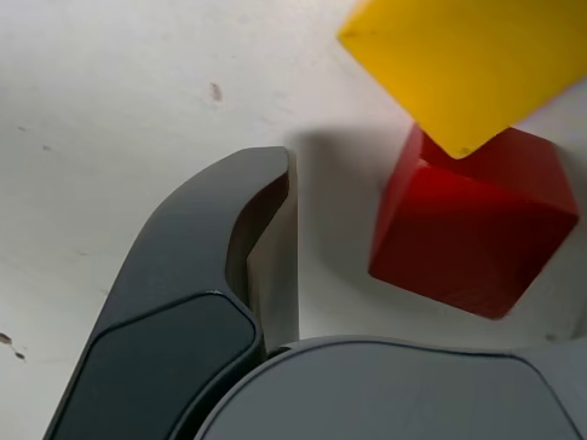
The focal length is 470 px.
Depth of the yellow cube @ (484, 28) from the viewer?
Maybe 0.091 metres.
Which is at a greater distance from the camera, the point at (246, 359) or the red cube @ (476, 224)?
I think the red cube @ (476, 224).
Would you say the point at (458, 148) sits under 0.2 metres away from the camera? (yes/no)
yes
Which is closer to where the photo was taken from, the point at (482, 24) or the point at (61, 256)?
The point at (482, 24) is closest.
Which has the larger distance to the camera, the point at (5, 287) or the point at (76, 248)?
The point at (5, 287) is the farther one.
